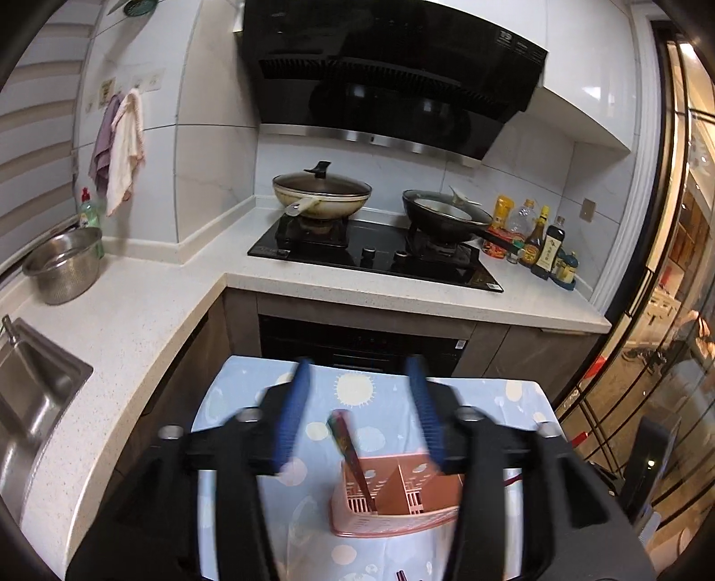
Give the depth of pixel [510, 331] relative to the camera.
approx. 28 inches
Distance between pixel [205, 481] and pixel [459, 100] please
approx. 45 inches
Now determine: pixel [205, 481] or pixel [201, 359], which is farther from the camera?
pixel [201, 359]
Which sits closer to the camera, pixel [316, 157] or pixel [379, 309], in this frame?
pixel [379, 309]
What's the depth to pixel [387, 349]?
approx. 29 inches
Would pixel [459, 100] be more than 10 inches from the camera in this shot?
yes
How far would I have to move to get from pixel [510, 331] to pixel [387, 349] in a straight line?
approx. 15 inches
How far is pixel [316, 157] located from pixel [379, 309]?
approx. 28 inches
